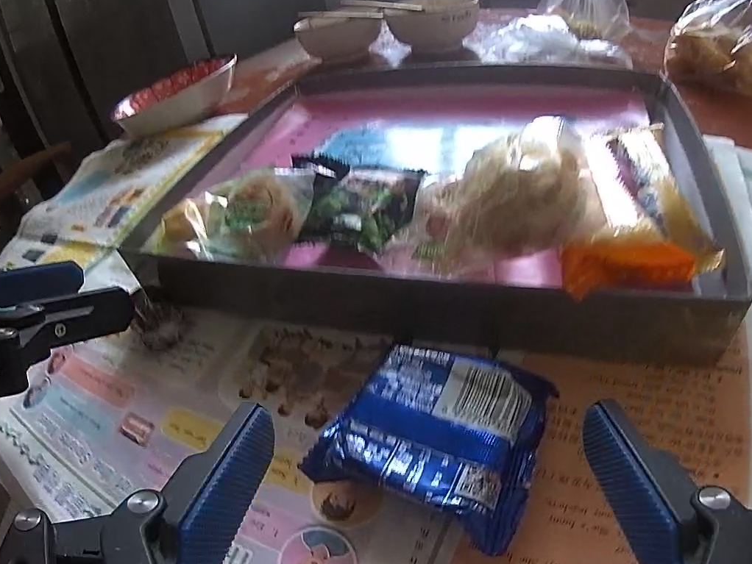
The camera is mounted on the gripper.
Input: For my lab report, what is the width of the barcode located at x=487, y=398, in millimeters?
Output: 27 mm
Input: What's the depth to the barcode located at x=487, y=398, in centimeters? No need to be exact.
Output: 14 cm
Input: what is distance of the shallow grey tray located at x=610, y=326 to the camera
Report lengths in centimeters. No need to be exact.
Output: 15 cm
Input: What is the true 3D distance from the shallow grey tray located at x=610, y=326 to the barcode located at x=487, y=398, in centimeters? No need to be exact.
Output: 5 cm
